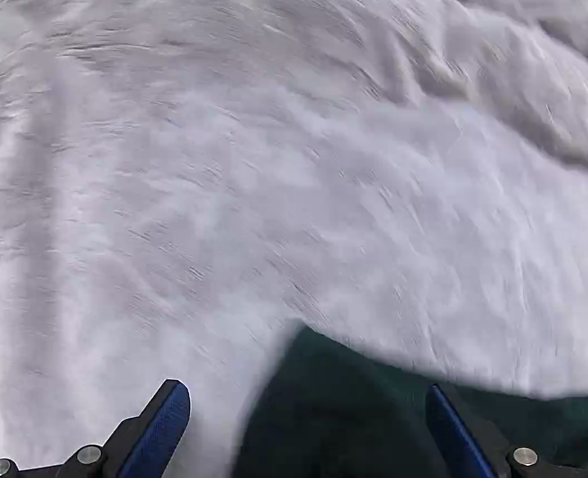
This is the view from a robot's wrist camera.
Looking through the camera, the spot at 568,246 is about 18.2 cm away.
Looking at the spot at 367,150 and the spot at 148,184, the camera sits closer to the spot at 148,184.
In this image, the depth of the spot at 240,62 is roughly 20.8 cm.
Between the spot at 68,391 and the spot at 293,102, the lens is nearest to the spot at 68,391.
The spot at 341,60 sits 22.4 cm from the camera.
